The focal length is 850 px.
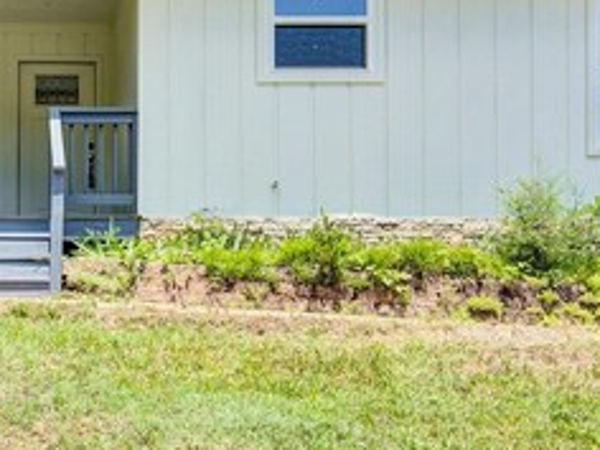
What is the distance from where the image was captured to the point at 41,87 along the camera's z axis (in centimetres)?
1117

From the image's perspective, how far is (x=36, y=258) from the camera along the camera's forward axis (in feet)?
22.8

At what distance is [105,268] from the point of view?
683 centimetres

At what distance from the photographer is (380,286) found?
23.0ft

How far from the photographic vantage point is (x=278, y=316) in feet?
19.6

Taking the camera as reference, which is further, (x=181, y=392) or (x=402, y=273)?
(x=402, y=273)

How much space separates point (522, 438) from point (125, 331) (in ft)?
7.73

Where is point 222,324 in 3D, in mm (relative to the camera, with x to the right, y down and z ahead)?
(-516, 644, 5548)

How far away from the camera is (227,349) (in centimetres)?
495

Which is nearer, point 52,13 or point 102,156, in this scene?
point 102,156

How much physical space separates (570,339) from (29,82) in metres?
7.93

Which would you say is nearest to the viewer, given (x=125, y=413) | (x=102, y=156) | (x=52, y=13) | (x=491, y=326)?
(x=125, y=413)

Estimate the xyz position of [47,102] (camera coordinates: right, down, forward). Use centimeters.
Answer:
(-346, -169, 1122)

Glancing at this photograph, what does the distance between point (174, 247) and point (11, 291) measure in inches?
59.3

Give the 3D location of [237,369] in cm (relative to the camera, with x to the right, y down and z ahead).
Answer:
(-35, 78, 461)

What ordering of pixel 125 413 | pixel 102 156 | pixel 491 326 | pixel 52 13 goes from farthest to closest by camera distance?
pixel 52 13 > pixel 102 156 > pixel 491 326 > pixel 125 413

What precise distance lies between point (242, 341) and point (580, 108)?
506cm

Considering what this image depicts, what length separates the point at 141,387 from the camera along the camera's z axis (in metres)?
4.16

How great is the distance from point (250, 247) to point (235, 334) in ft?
6.78

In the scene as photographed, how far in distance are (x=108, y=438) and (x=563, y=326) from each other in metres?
4.30

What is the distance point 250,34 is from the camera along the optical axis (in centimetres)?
810

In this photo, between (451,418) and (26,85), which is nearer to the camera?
(451,418)

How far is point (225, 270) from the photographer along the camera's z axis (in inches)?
267
